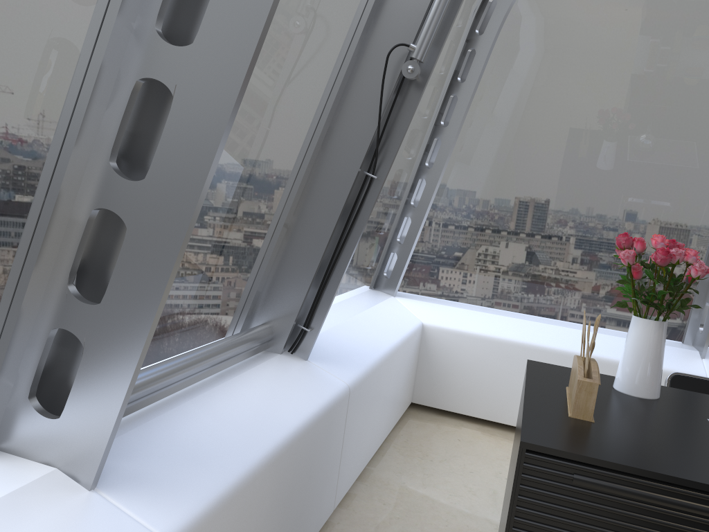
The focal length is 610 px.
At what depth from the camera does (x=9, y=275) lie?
131 centimetres

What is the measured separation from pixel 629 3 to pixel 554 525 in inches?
127

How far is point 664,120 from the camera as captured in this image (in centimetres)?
383

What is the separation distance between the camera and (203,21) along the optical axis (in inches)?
48.5

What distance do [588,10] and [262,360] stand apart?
9.63 feet

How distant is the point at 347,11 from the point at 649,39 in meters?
2.37

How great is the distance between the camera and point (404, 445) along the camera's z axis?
12.2ft

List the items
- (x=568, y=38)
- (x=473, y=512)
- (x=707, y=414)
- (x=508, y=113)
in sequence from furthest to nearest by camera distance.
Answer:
(x=508, y=113), (x=568, y=38), (x=473, y=512), (x=707, y=414)

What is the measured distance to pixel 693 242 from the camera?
13.2ft

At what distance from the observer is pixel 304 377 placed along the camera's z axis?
2.52 metres

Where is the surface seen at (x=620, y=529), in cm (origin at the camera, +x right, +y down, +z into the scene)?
(69, 69, 160)

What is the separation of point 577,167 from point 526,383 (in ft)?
7.63

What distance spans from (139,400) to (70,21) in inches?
42.0

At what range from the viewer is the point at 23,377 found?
1431 millimetres

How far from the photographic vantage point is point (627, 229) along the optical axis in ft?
13.5

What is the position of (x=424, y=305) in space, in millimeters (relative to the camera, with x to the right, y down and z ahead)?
(513, 288, 4528)

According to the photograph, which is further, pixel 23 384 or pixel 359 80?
pixel 359 80

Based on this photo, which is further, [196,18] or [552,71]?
[552,71]

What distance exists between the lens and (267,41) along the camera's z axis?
1831mm

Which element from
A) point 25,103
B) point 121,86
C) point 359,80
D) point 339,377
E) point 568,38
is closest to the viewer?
point 25,103

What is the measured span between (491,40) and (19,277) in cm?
326

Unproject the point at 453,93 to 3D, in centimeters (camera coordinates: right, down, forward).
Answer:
(67, -115, 412)

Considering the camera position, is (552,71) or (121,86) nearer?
(121,86)
